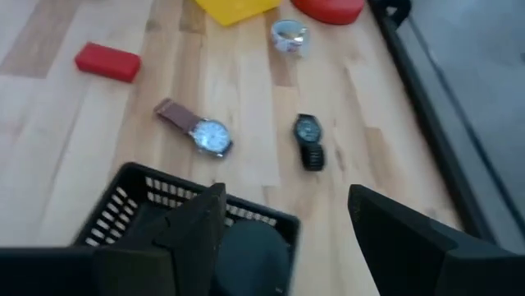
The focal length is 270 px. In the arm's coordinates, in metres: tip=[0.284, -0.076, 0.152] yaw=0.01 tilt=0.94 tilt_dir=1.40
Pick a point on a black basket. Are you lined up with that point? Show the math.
Black basket: at (146, 192)
Spot straight below the gripper: (253, 235)
Gap right in the image ~ -0.082 m
Gap up in the image ~ 0.051 m
Image right, in the arm's axes = (cos(yaw), sin(yaw)) = (cos(0.01), sin(0.01)) = (1.000, 0.010)
Image up, in the arm's axes = (-sin(yaw), cos(yaw)) = (-0.010, 1.000)
Move = gap right * image right + gap up * image up = -0.082 * (1.000, 0.010) + 0.051 * (-0.010, 1.000) = (-0.083, 0.050) m
New position = tip + move = (0.284, -0.076) + (-0.083, 0.050) = (0.201, -0.026) m
Distance to move = sqrt((-0.083)**2 + 0.050**2) = 0.097 m
Lined up (within 0.02 m)? 0.097 >= 0.02, so no
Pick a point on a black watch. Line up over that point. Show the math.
Black watch: at (307, 127)
Spot straight below the gripper: (253, 235)
Gap right in the image ~ 0.081 m
Gap up in the image ~ 0.154 m
Image right, in the arm's axes = (cos(yaw), sin(yaw)) = (cos(0.01), sin(0.01)) = (1.000, 0.010)
Image up, in the arm's axes = (-sin(yaw), cos(yaw)) = (-0.010, 1.000)
Move = gap right * image right + gap up * image up = 0.081 * (1.000, 0.010) + 0.154 * (-0.010, 1.000) = (0.079, 0.155) m
New position = tip + move = (0.284, -0.076) + (0.079, 0.155) = (0.363, 0.079) m
Distance to move = sqrt(0.079**2 + 0.155**2) = 0.174 m
Already lined up (within 0.02 m)? 0.174 >= 0.02, so no
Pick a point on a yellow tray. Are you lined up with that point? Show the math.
Yellow tray: at (228, 11)
Spot straight below the gripper: (253, 235)
Gap right in the image ~ -0.030 m
Gap up in the image ~ 0.358 m
Image right, in the arm's axes = (cos(yaw), sin(yaw)) = (cos(0.01), sin(0.01)) = (1.000, 0.010)
Image up, in the arm's axes = (-sin(yaw), cos(yaw)) = (-0.010, 1.000)
Move = gap right * image right + gap up * image up = -0.030 * (1.000, 0.010) + 0.358 * (-0.010, 1.000) = (-0.034, 0.358) m
New position = tip + move = (0.284, -0.076) + (-0.034, 0.358) = (0.250, 0.282) m
Distance to move = sqrt((-0.034)**2 + 0.358**2) = 0.360 m
Lined up (within 0.02 m)? 0.360 >= 0.02, so no
